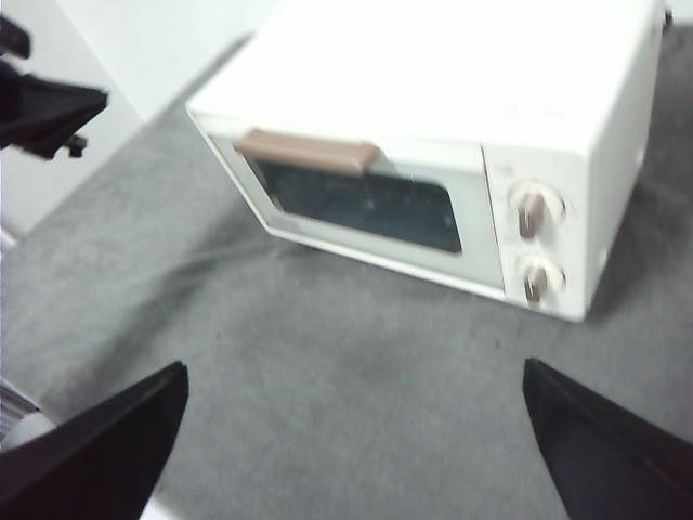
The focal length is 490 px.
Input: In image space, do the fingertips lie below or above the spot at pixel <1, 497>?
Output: above
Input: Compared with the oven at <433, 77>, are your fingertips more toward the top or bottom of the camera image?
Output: bottom
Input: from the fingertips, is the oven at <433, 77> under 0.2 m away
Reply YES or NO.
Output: NO
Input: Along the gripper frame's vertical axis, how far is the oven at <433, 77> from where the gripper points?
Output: 0.066 m up
